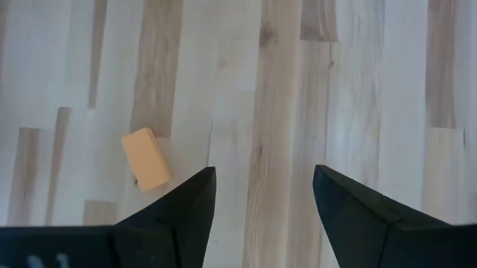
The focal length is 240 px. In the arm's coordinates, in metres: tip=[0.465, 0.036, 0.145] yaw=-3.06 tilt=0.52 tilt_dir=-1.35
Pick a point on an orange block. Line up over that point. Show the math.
Orange block: pixel (145, 158)
Going straight down, the gripper lands at: (262, 174)
Gap right in the image ≈ -0.118 m
Gap up in the image ≈ 0.015 m
Image right, in the arm's axes = (cos(yaw), sin(yaw)) = (cos(-3.06), sin(-3.06)) = (-0.997, -0.082)
Image up, in the arm's axes = (-sin(yaw), cos(yaw)) = (0.082, -0.997)
Move = gap right × image right + gap up × image up = -0.118 × (-0.997, -0.082) + 0.015 × (0.082, -0.997) = (0.119, -0.005) m
New position = tip + move = (0.465, 0.036) + (0.119, -0.005) = (0.584, 0.031) m
Distance to move = √(0.119² + (-0.005)²) = 0.119 m
Lined up to begin with (within 0.02 m)? 0.119 ≥ 0.02, so no
